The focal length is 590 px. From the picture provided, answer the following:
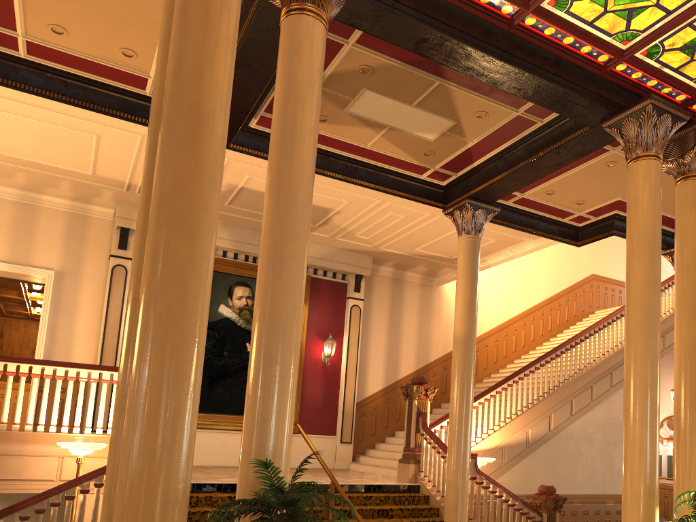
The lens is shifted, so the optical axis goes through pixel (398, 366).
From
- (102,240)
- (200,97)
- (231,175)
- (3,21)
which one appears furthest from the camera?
(102,240)

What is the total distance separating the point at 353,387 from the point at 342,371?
43 centimetres

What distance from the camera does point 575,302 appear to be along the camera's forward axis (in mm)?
17278

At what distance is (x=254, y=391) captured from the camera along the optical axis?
4068mm

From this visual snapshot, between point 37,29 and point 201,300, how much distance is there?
5.07m

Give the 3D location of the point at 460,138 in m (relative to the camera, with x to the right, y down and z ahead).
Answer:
(0.83, -3.00, 7.80)

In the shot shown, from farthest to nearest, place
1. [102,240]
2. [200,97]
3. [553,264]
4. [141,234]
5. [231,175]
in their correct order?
[553,264] > [102,240] > [231,175] > [141,234] > [200,97]

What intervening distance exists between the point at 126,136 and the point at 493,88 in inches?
207

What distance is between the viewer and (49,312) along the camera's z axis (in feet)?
35.1

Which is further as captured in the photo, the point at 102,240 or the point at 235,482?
the point at 102,240

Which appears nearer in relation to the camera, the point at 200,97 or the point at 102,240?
the point at 200,97

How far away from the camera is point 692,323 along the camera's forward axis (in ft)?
21.3

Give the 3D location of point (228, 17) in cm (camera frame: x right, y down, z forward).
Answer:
(-94, -192, 325)

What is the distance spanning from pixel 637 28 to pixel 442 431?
644 centimetres

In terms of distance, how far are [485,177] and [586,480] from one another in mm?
6501

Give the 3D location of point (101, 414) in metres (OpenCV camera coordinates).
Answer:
(-3.75, 0.62, 7.59)

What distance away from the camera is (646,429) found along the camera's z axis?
595 cm

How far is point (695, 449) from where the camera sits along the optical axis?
249 inches

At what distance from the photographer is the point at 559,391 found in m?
11.5

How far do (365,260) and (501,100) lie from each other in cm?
669

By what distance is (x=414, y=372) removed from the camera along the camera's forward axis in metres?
14.4

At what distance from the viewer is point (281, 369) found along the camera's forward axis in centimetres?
409

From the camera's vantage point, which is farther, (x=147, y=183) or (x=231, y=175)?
(x=231, y=175)
